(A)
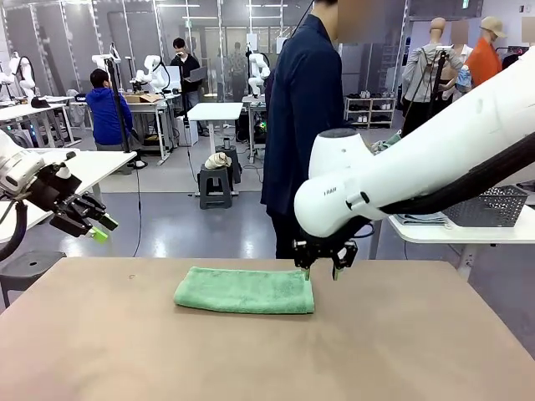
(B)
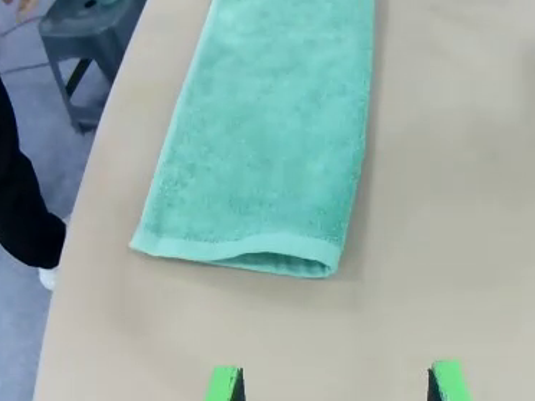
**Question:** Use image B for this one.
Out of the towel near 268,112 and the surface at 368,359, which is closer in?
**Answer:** Should be the surface at 368,359.

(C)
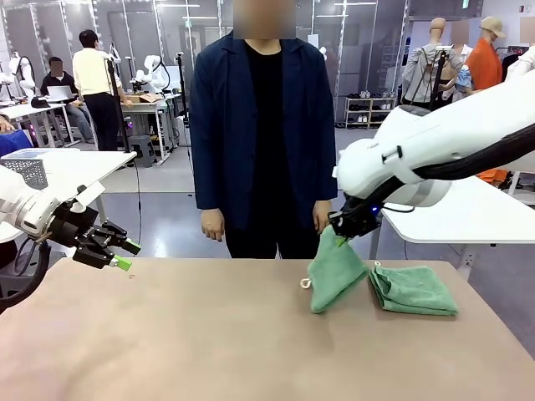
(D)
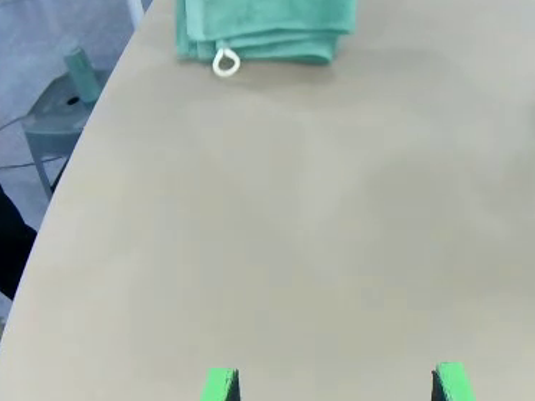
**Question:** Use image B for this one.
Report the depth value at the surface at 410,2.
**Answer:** 0.531 m.

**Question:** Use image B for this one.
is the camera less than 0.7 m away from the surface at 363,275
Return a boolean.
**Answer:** True

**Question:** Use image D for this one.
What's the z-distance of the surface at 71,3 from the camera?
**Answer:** Maybe 2.789 m.

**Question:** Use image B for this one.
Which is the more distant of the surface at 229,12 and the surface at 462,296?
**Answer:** The surface at 229,12, I'd say.

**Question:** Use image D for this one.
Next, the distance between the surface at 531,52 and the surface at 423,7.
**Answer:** Somewhere around 0.148 m.

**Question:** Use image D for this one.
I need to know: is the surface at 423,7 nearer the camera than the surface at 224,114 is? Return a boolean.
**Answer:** False

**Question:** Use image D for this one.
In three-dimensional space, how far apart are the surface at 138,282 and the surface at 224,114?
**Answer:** The distance is about 0.192 m.

